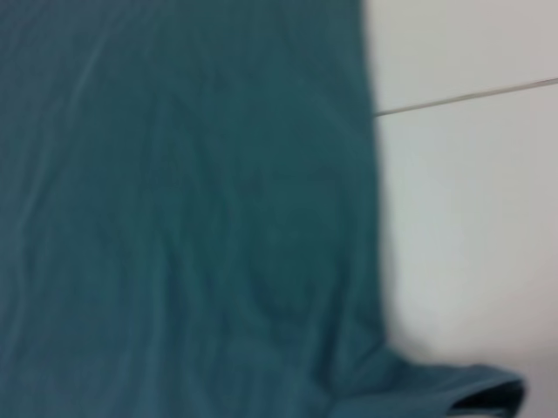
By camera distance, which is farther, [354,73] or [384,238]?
[354,73]

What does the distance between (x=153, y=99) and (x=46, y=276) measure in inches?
5.94

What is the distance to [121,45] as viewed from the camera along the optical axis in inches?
17.51

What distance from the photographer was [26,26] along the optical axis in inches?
19.34

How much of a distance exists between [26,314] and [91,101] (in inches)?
6.80

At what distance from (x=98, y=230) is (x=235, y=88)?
0.141 meters

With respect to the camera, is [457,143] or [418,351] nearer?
[418,351]

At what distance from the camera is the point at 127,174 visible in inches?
15.12

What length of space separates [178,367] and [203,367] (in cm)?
1.6

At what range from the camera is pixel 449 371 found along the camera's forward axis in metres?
0.272

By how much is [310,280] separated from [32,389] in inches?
7.38

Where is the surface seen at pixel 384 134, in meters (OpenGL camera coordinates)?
(0.065, 0.050, -0.343)

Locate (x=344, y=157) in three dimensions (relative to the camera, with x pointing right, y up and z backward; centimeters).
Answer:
(3.9, 3.5, -34.2)

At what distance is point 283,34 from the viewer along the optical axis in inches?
15.80

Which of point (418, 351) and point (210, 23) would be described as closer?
point (418, 351)

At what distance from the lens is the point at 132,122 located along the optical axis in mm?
404

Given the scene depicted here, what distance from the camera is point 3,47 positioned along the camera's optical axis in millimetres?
488

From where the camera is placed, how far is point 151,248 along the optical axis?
0.351m

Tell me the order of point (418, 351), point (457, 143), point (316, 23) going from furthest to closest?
point (316, 23) → point (457, 143) → point (418, 351)

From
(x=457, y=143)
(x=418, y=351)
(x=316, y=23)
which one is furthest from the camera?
(x=316, y=23)

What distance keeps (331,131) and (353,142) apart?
1.8 cm

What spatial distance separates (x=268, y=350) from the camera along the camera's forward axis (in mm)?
300

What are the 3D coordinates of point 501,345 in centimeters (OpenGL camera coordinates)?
(11.1, -6.9, -27.2)
